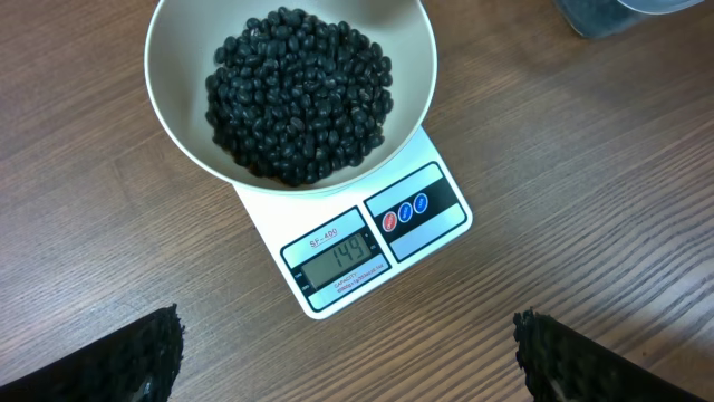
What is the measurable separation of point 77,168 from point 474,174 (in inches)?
12.90

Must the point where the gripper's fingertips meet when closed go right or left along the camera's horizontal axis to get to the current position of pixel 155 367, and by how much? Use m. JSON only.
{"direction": "left", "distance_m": 0.046}

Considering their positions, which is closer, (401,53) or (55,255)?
(401,53)

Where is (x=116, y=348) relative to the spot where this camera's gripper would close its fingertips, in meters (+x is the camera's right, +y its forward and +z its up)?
(-0.047, -0.024, 0.004)

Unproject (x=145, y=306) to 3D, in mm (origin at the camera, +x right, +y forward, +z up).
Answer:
(-163, 276, -80)

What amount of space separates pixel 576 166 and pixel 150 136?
36.9cm

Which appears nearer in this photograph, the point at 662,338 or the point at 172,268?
the point at 172,268

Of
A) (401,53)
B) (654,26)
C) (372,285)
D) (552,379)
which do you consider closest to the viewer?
(552,379)

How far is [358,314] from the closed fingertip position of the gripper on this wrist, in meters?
0.20

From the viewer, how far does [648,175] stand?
32.6 centimetres

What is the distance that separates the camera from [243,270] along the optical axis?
0.29 m

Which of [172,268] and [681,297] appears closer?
[172,268]

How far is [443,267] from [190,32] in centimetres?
25.1

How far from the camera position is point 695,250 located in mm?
318

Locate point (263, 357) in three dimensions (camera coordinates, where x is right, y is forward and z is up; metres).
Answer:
(-0.072, 0.277, -0.119)

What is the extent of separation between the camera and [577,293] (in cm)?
30.4

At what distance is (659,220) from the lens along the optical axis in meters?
0.32

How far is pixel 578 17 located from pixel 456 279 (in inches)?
10.44

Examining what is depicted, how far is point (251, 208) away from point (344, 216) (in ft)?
0.23

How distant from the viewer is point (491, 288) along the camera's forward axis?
299mm

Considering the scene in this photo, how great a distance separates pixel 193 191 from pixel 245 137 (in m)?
0.08

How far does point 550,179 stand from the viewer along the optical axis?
31.8 cm

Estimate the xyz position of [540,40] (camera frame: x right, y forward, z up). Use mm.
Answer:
(173, 340, 153)

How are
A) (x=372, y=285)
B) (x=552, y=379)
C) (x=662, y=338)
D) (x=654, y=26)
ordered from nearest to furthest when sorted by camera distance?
(x=552, y=379), (x=372, y=285), (x=662, y=338), (x=654, y=26)

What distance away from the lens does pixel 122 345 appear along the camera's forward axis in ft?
0.24

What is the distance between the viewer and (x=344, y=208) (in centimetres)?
27.7

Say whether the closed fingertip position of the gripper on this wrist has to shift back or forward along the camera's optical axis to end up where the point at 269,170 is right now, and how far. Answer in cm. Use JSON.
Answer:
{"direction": "forward", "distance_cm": 15.2}
